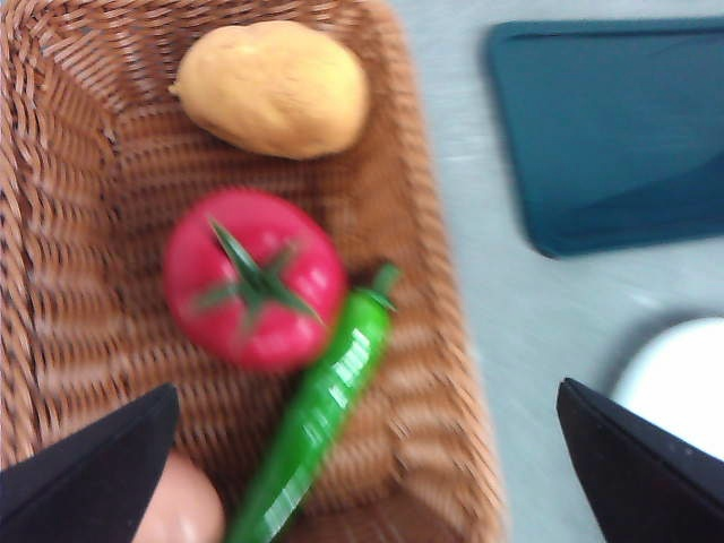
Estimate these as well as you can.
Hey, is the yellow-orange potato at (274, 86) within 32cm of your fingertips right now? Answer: Yep
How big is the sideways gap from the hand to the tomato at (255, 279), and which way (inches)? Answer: Estimate: 1.9in to the left.
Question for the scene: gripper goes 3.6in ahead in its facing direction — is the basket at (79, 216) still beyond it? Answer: Yep
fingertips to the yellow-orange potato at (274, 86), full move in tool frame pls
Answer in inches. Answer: The TCP reaches the yellow-orange potato at (274, 86) after a tool-frame translation of 1.8in to the left, 2.7in up and 6.0in forward.
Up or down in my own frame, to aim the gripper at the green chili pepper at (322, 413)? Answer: In the tool frame, the vertical direction toward the green chili pepper at (322, 413) is down.
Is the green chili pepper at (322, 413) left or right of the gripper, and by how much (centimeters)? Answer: My estimate is 2.4cm to the left.
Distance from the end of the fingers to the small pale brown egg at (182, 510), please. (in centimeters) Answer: About 14.5cm from the small pale brown egg at (182, 510).
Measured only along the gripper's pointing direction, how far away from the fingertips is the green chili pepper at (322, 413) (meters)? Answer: 0.101m in the pointing direction.
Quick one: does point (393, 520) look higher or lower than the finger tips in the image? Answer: In the image, point (393, 520) appears lower than the finger tips.
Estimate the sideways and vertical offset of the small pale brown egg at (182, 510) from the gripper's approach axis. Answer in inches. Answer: Aligning the claw with the small pale brown egg at (182, 510) in the tool frame takes 3.2in to the left and 4.0in down.
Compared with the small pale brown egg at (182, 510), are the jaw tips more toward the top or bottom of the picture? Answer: The jaw tips are nearer the top of the picture than the small pale brown egg at (182, 510).
